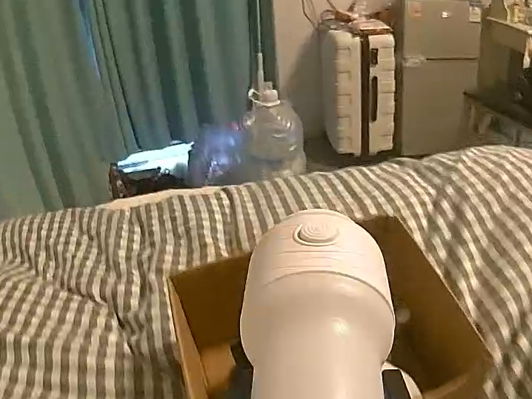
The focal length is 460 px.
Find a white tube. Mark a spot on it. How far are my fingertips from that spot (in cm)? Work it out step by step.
Where the fingertips would meet: pixel (314, 386), depth: about 13.1 cm
White tube: pixel (317, 310), depth: about 10.8 cm
Forward = object depth - fingertip depth = 10.8 - 13.1 = -2.3 cm
Right of the fingertips: about 0.1 cm
Down from the fingertips: about -2.5 cm
Total distance = sqrt(forward^2 + right^2 + down^2) = sqrt((-2.3)^2 + 0.1^2 + (-2.5)^2) = 3.4 cm
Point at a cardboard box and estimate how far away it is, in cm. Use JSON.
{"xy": [441, 350], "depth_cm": 38.7}
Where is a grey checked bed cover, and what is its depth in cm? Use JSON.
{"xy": [33, 370], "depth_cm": 37.3}
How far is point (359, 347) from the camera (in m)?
0.106
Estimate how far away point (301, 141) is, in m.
1.829
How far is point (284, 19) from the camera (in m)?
2.040
